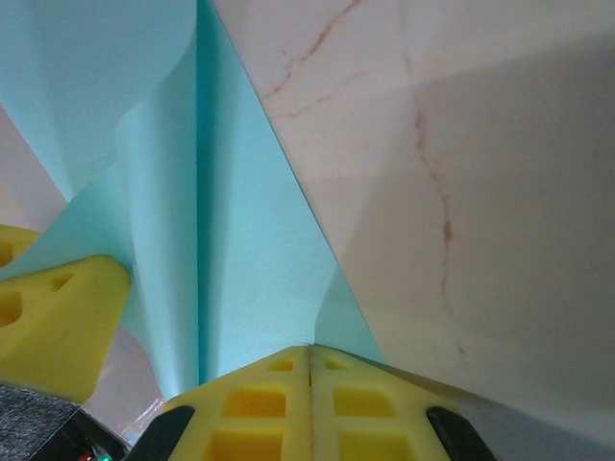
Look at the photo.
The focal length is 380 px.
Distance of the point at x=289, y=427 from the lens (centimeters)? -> 5.8
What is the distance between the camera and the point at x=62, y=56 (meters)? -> 0.097
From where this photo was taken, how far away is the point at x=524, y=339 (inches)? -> 2.3
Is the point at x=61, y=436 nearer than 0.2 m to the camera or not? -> no
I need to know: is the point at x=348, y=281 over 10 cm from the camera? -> no
